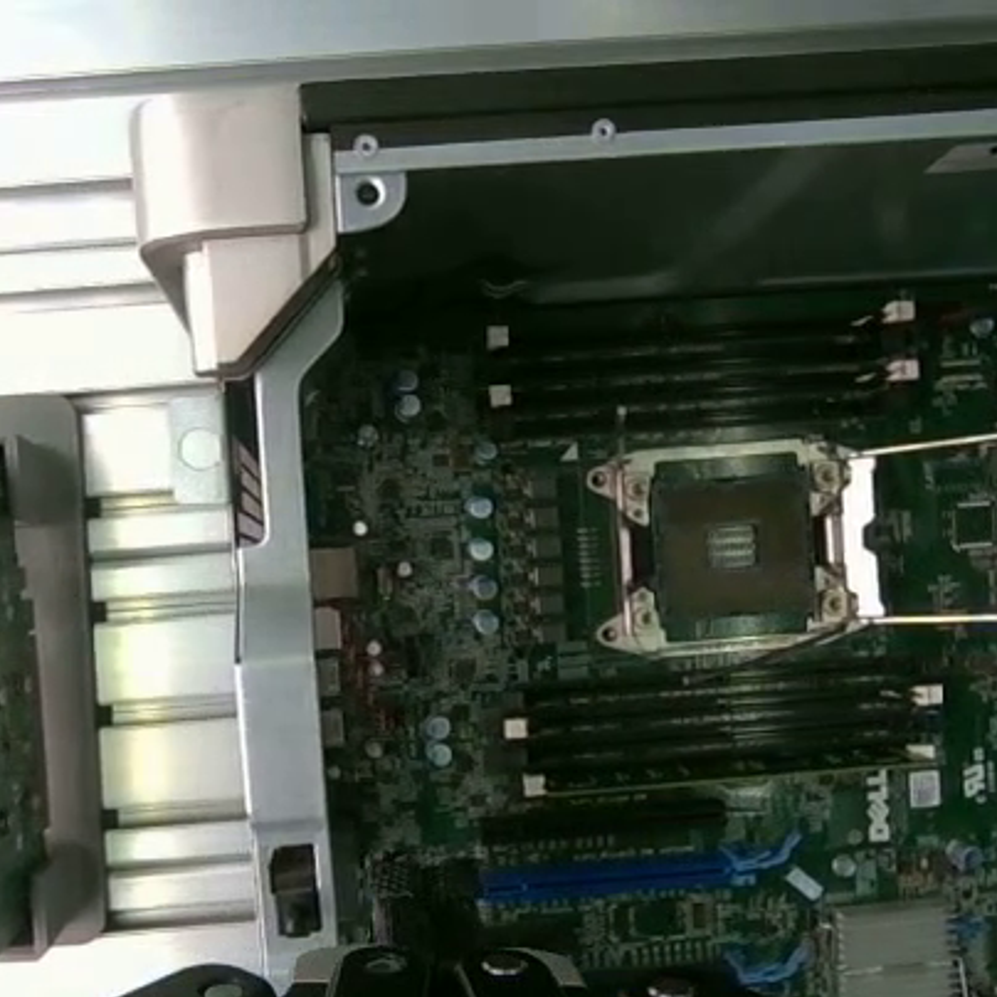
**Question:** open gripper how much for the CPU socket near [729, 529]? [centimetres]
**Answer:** Around 8.1 cm

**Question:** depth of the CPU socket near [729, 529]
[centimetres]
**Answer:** Around 35.2 cm

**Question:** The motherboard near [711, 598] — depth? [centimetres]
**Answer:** Around 35.2 cm

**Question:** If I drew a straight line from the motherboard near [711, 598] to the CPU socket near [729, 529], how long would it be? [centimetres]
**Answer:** Around 2.6 cm

